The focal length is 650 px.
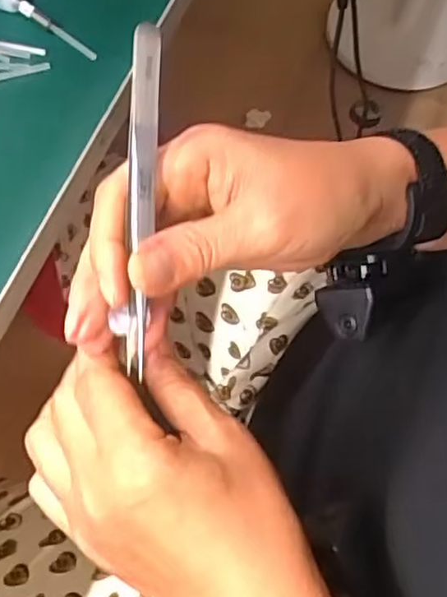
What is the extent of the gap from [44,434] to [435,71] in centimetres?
113.6

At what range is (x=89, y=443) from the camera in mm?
249

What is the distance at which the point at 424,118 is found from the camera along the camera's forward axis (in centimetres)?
121.2

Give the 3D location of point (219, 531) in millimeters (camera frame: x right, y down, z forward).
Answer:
(-1, 81, 233)

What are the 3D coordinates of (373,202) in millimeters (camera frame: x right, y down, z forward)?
(64, -41, 275)

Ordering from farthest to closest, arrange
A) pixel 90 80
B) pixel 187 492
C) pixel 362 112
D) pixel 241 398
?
1. pixel 362 112
2. pixel 241 398
3. pixel 90 80
4. pixel 187 492

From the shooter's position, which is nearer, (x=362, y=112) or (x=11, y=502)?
(x=11, y=502)

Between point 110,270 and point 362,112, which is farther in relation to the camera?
point 362,112

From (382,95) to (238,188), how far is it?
99.4 cm

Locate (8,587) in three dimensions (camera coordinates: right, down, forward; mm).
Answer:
(-149, 199, 462)

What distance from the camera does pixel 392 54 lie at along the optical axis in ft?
4.087

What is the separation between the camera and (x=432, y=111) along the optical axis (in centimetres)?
121.0

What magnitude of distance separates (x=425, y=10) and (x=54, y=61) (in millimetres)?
1079

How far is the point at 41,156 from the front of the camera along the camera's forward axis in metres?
0.326

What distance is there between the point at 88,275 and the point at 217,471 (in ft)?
0.291

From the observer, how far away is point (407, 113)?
47.07 inches

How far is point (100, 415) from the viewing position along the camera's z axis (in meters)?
0.249

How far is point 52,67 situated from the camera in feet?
1.114

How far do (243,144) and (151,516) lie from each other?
0.144 m

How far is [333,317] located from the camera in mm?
329

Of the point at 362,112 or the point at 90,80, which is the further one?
the point at 362,112

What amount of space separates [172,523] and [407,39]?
122.1 centimetres

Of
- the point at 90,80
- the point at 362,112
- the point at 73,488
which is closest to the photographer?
the point at 73,488
